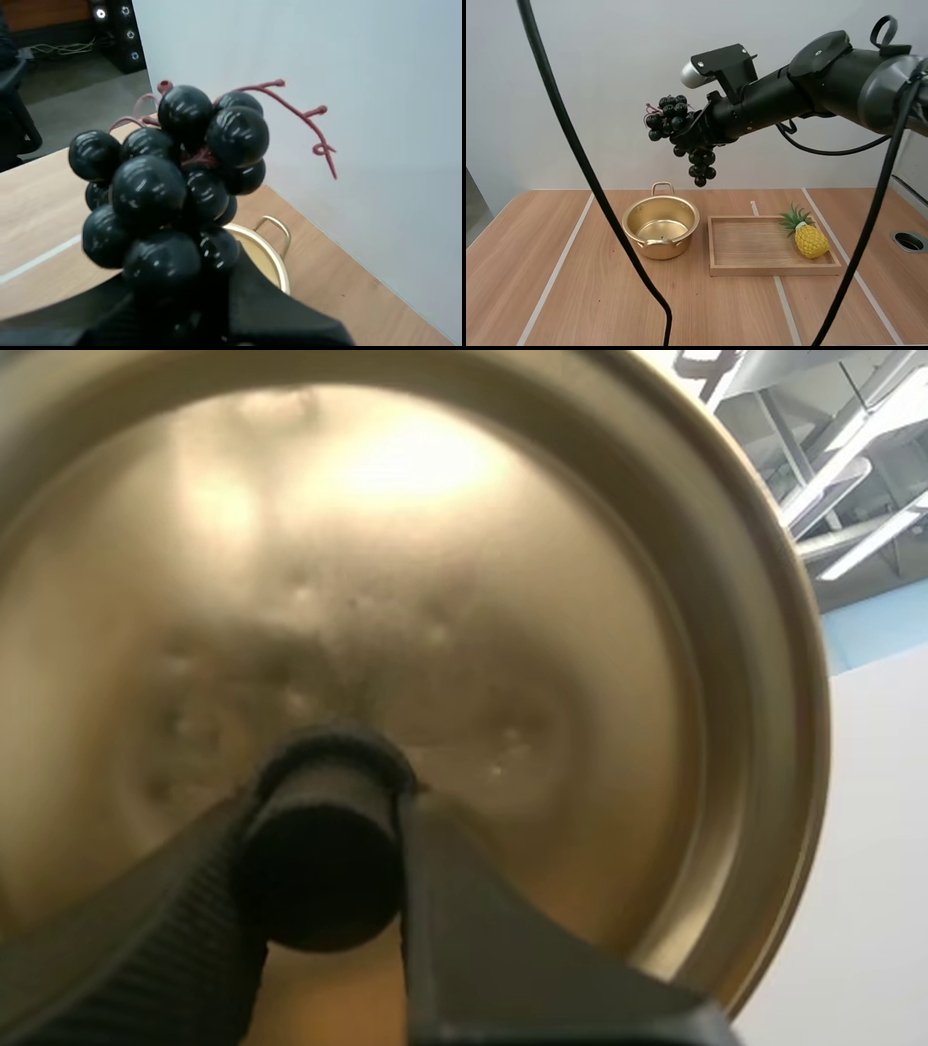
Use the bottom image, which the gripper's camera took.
Prompt: What distance separates the point at (873, 499) from the camera? Answer in centimetres. A rough figure will do. Use a full sentence.
Response: Seen from the camera, the point at (873, 499) lies at a depth of 442 cm.

Prompt: how far away is the point at (797, 421) from the camera in this shot
Answer in centimetres. A rough figure will do. Use a full sentence.
Response: From where the picture was taken, the point at (797, 421) is about 363 cm away.

Prompt: Say the depth of the point at (861, 394). Answer in centimetres. A rough figure will do. Use a full sentence.
Response: Relative to the camera, the point at (861, 394) sits at a depth of 328 cm.

Prompt: What's the camera depth reading for the point at (850, 634)? Answer in centimetres. A rough figure will do. Use a full sentence.
Response: From the lens, the point at (850, 634) is about 501 cm away.

Prompt: What's the z-distance of the point at (851, 556) from the camera? Answer in centimetres. A rough figure will do. Use a full sentence.
Response: The distance from the camera to the point at (851, 556) is 460 cm.

Prompt: Find the distance between the point at (844, 417) and the camera. Answer in centimetres. A rough figure will do. Use a full sentence.
Response: The distance between the camera and the point at (844, 417) comes out to 349 cm.

Prompt: Compute the depth of the point at (874, 819) in camera coordinates. Answer in centimetres. A rough figure will do. Use a full sentence.
Response: The scene depth at the point at (874, 819) is 49 cm.

Prompt: Quick check: how far is the point at (874, 819) from the point at (851, 556)? Answer in centimetres. A rough figure will do. Use a full sentence.
Response: A straight line from the point at (874, 819) to the point at (851, 556) would be 470 cm long.

